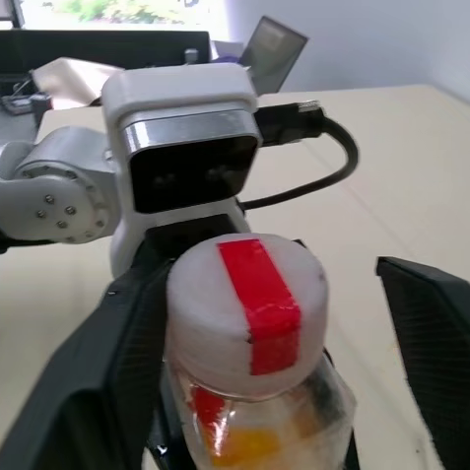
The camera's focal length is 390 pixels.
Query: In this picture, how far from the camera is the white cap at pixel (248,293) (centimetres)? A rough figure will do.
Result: 9
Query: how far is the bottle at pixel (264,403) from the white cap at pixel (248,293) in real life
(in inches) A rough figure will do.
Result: 1
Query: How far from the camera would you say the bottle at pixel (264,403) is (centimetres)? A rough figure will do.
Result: 9
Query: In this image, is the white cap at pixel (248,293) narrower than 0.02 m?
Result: No.
